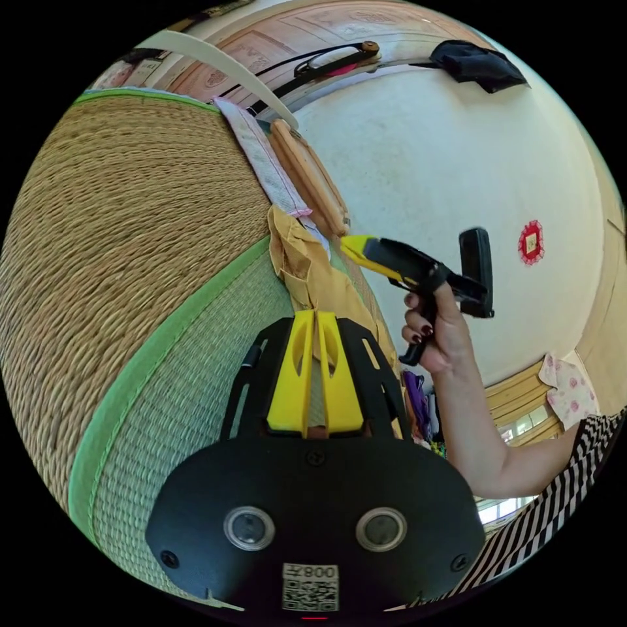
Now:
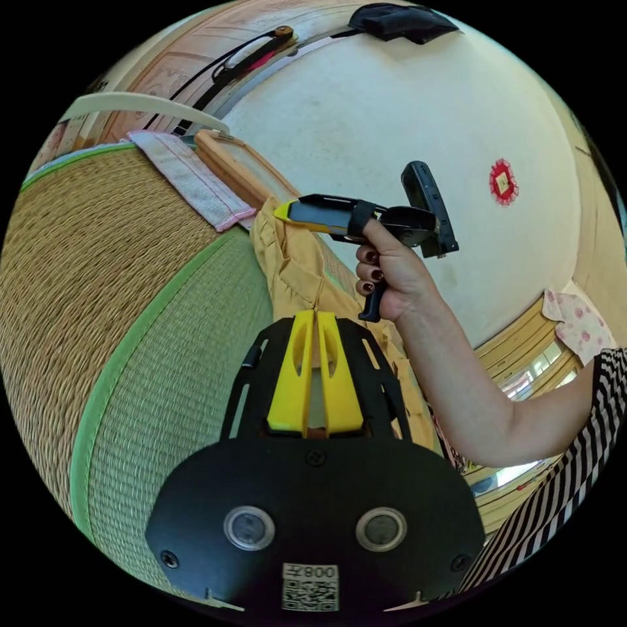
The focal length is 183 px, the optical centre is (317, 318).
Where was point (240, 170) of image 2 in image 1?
[307, 171]
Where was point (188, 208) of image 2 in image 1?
[260, 190]
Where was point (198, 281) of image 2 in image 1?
[266, 261]
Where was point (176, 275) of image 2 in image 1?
[249, 249]
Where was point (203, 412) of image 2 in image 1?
hidden
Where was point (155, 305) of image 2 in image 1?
[230, 269]
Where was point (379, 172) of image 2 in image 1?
[422, 207]
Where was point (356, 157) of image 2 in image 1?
[405, 188]
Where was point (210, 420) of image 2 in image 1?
hidden
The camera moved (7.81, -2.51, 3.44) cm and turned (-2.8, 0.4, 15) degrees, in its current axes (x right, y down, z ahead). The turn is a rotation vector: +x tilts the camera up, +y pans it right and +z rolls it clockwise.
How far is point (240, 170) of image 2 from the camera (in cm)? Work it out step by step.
Match in image 1: (307, 171)
Lens distortion: too large to triangulate
Depth ≈ 43.9 cm
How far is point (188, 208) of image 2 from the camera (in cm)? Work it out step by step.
Match in image 1: (260, 190)
Lens distortion: too large to triangulate
Depth ≈ 30.5 cm
